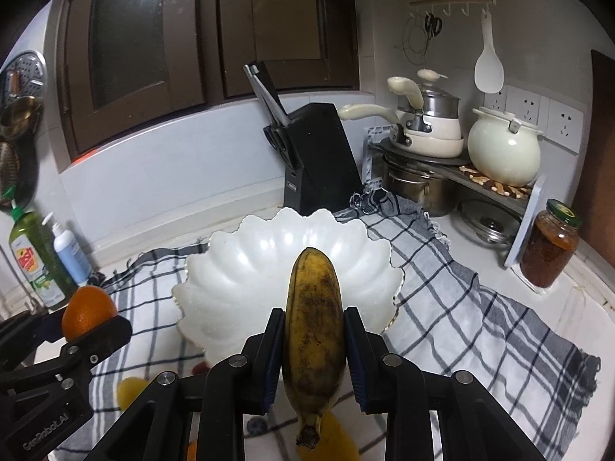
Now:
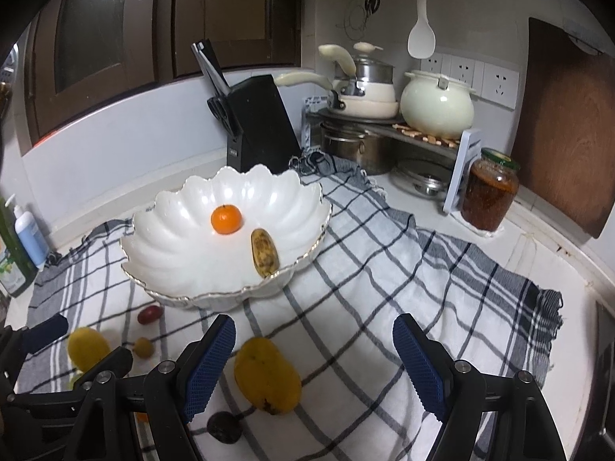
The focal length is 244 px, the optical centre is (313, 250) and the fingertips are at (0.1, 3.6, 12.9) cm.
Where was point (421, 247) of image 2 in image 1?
[482, 311]
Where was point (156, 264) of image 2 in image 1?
[212, 314]
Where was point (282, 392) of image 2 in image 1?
out of view
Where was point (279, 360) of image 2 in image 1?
[339, 432]
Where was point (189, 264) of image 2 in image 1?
[247, 317]
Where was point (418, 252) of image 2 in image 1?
[479, 319]
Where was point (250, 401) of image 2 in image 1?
out of view
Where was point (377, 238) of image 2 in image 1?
[440, 300]
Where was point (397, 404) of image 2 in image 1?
out of view
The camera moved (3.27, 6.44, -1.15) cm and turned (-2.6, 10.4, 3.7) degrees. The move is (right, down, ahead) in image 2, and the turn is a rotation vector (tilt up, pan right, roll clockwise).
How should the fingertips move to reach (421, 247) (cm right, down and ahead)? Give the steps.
Match in image 1: (482, 311)
Lens distortion: too large to triangulate
Depth: about 33.7 cm
Right of the camera: about 16.0 cm
Down from the camera: about -0.5 cm
Offset = (right, down, depth) - fingertips = (16.0, -0.5, 33.7) - (0.1, 3.6, 12.9) = (15.9, -4.1, 20.8) cm
Between the fingers? no
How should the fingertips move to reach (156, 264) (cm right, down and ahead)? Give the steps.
Match in image 1: (212, 314)
Lens distortion: too large to triangulate
Depth: about 28.1 cm
Right of the camera: about -21.3 cm
Down from the camera: about 1.9 cm
Offset = (right, down, depth) - fingertips = (-21.3, 1.9, 28.1) - (0.1, 3.6, 12.9) = (-21.4, -1.7, 15.2) cm
Between the fingers? no
